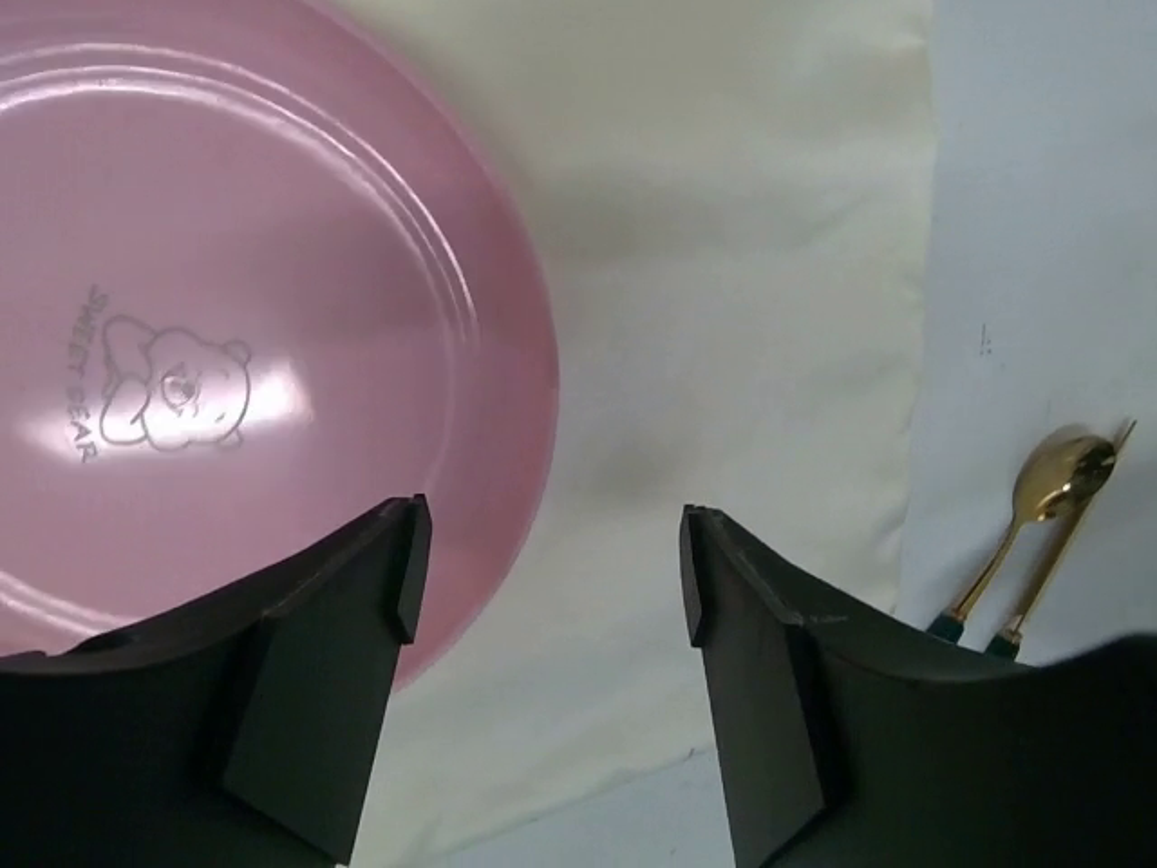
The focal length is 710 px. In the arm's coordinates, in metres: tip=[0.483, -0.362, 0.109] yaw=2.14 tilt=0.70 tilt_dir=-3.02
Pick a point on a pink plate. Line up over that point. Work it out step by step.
Pink plate: pixel (275, 320)
Where the gripper would land: (475, 432)
Error right in the picture ≈ -0.054 m
Error up in the picture ≈ 0.036 m
Picture right, in the arm's axes = (cos(yaw), sin(yaw)) = (cos(2.14), sin(2.14)) = (-0.539, 0.842)
Picture up, in the arm's axes = (-sin(yaw), cos(yaw)) = (-0.842, -0.539)
Move = error right × picture right + error up × picture up = -0.054 × (-0.539, 0.842) + 0.036 × (-0.842, -0.539) = (-0.001, -0.065) m
Target = tip + move = (0.483, -0.362) + (-0.001, -0.065) = (0.482, -0.427) m
Distance to move = √((-0.001)² + (-0.065)²) = 0.065 m
Lined up to begin with (within 0.02 m)? 0.065 ≥ 0.02, so no
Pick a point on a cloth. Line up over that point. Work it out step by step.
Cloth: pixel (716, 163)
Where the gripper would land: (475, 432)
Error right in the picture ≈ 0.078 m
Error up in the picture ≈ 0.081 m
Picture right, in the arm's axes = (cos(yaw), sin(yaw)) = (cos(2.14), sin(2.14)) = (-0.539, 0.842)
Picture up, in the arm's axes = (-sin(yaw), cos(yaw)) = (-0.842, -0.539)
Move = error right × picture right + error up × picture up = 0.078 × (-0.539, 0.842) + 0.081 × (-0.842, -0.539) = (-0.110, 0.022) m
Target = tip + move = (0.483, -0.362) + (-0.110, 0.022) = (0.373, -0.340) m
Distance to move = √((-0.110)² + 0.022²) = 0.112 m
Lined up to begin with (within 0.02 m)? 0.112 ≥ 0.02, so no
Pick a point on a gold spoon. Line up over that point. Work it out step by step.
Gold spoon: pixel (1062, 474)
Where the gripper would land: (475, 432)
Error right in the picture ≈ 0.254 m
Error up in the picture ≈ -0.039 m
Picture right, in the arm's axes = (cos(yaw), sin(yaw)) = (cos(2.14), sin(2.14)) = (-0.539, 0.842)
Picture up, in the arm's axes = (-sin(yaw), cos(yaw)) = (-0.842, -0.539)
Move = error right × picture right + error up × picture up = 0.254 × (-0.539, 0.842) + (-0.039) × (-0.842, -0.539) = (-0.104, 0.235) m
Target = tip + move = (0.483, -0.362) + (-0.104, 0.235) = (0.379, -0.127) m
Distance to move = √((-0.104)² + 0.235²) = 0.257 m
Lined up to begin with (within 0.02 m)? 0.257 ≥ 0.02, so no
